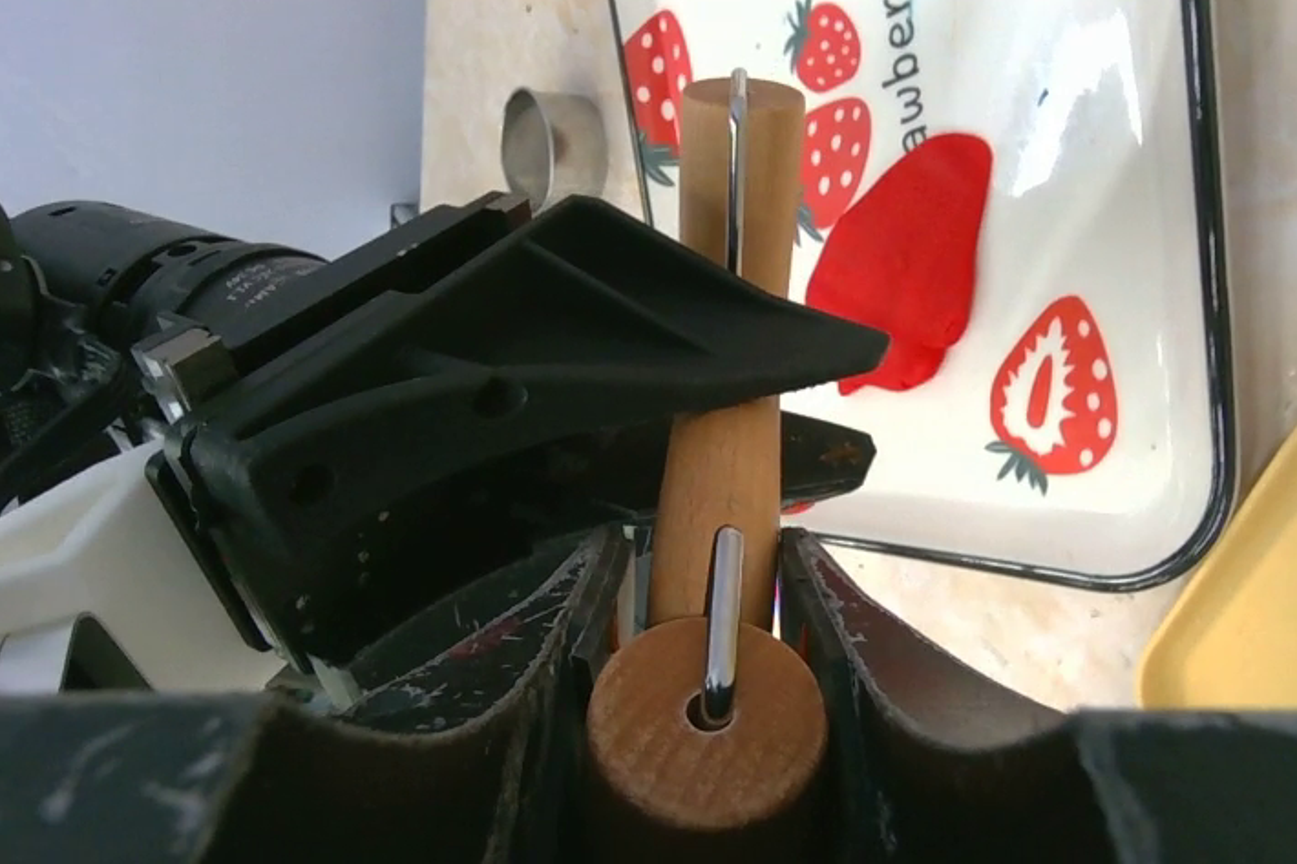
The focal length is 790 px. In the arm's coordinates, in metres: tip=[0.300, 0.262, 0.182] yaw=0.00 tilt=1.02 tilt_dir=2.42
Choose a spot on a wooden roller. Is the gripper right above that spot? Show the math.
Wooden roller: pixel (724, 448)
Going straight down, the gripper lands at: (1113, 409)
Error right in the picture ≈ 0.000 m
Error up in the picture ≈ 0.017 m, after correcting for the viewing angle (in raw pixels, the point is below the landing spot)
Picture right, in the arm's axes = (cos(yaw), sin(yaw)) = (cos(0.00), sin(0.00)) = (1.000, 0.000)
Picture up, in the arm's axes = (-sin(yaw), cos(yaw)) = (0.000, 1.000)
Move = error right × picture right + error up × picture up = 0.000 × (1.000, 0.000) + 0.017 × (0.000, 1.000) = (0.000, 0.017) m
New position = tip + move = (0.300, 0.262) + (0.000, 0.017) = (0.300, 0.279) m
Distance to move = √(0.000² + 0.017²) = 0.017 m
Lined up (within 0.02 m)? 0.017 < 0.02, so yes
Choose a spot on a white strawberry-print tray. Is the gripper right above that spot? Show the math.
White strawberry-print tray: pixel (1053, 475)
Going straight down, the gripper lands at: (1113, 409)
Error right in the picture ≈ -0.018 m
Error up in the picture ≈ -0.027 m
Picture right, in the arm's axes = (cos(yaw), sin(yaw)) = (cos(0.00), sin(0.00)) = (1.000, 0.000)
Picture up, in the arm's axes = (-sin(yaw), cos(yaw)) = (0.000, 1.000)
Move = error right × picture right + error up × picture up = -0.018 × (1.000, 0.000) + (-0.027) × (0.000, 1.000) = (-0.018, -0.027) m
New position = tip + move = (0.300, 0.262) + (-0.018, -0.027) = (0.282, 0.235) m
Distance to move = √((-0.018)² + (-0.027)²) = 0.032 m
Lined up (within 0.02 m)? 0.032 ≥ 0.02, so no
